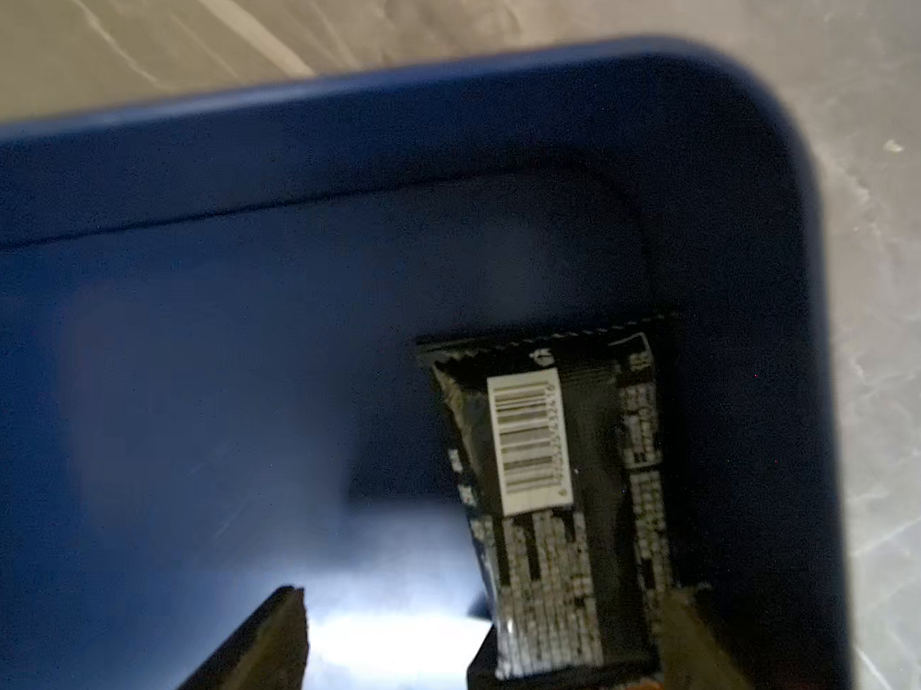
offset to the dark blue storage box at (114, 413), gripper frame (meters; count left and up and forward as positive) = (+0.08, +0.02, +0.03)
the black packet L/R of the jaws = right
